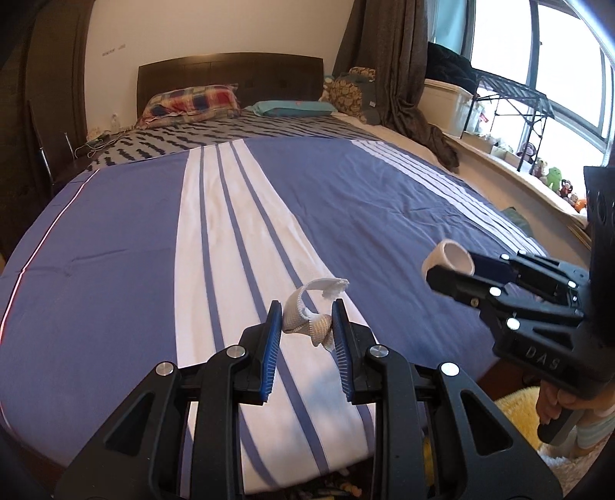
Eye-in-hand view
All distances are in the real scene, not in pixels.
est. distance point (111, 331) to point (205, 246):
18.7 cm
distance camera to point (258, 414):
16.5 cm
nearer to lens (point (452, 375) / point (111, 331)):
Point (452, 375)
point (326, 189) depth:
50.3 cm
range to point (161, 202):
42.2 cm
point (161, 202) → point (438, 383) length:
52.2 cm
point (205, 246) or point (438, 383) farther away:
Point (205, 246)
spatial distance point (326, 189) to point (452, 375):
47.4 cm
